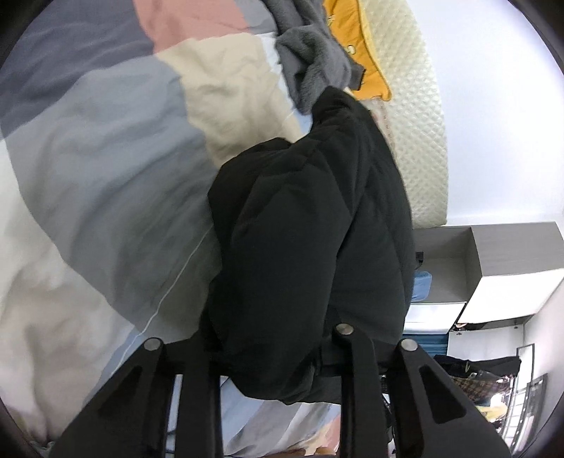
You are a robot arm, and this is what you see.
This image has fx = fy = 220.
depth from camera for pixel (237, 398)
20.5 centimetres.
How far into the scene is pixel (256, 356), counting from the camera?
6.6 centimetres.
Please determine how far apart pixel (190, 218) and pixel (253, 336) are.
13.7 centimetres.
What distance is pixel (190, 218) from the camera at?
17.8 centimetres.
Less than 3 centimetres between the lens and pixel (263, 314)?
No.
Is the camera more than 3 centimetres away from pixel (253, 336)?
Yes.
